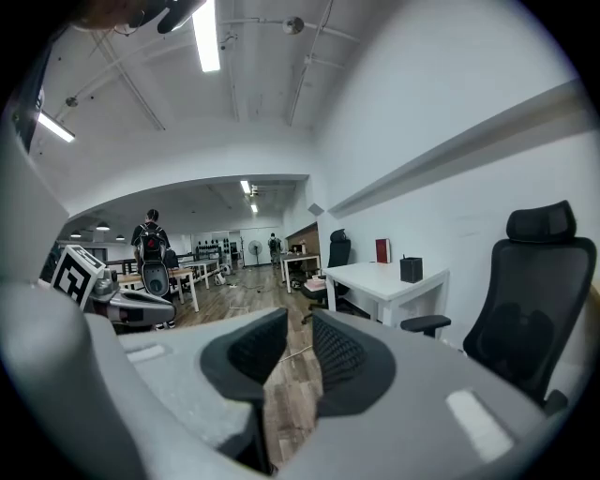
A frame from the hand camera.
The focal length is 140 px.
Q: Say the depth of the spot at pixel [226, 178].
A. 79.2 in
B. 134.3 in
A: A
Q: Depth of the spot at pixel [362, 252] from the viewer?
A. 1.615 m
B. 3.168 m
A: A
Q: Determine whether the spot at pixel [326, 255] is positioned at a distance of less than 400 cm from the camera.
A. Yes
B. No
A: A
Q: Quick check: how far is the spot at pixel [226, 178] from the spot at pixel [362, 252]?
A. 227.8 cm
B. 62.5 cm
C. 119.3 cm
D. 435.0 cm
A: A
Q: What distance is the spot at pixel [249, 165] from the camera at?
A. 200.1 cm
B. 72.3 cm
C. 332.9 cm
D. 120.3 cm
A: A
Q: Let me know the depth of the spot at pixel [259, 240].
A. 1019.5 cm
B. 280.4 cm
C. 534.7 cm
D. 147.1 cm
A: C
